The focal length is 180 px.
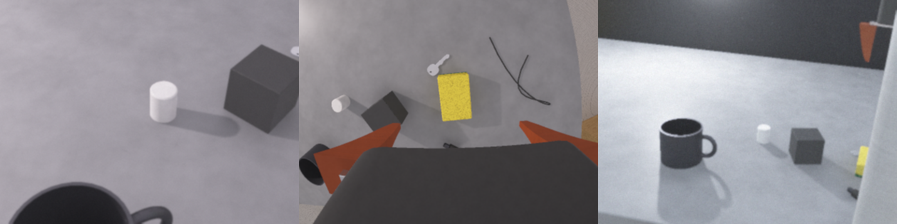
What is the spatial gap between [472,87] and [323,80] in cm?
35.4

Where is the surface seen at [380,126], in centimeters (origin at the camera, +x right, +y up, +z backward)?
(-13.2, -2.9, -34.2)

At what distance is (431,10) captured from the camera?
323 millimetres

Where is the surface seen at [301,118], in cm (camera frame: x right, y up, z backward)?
(-41.6, -2.8, -40.8)

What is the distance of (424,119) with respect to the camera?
0.403 m

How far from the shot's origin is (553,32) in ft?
1.090

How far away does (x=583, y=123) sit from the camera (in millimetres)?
1242

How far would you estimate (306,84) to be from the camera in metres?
0.375

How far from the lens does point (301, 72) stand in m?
0.364

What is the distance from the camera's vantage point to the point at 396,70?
1.197 ft

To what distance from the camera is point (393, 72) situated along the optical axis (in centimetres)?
36.6

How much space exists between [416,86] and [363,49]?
144 mm

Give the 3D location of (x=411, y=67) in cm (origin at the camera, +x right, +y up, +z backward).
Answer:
(-7.5, 8.9, -36.3)

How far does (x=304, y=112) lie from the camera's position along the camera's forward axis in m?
0.401
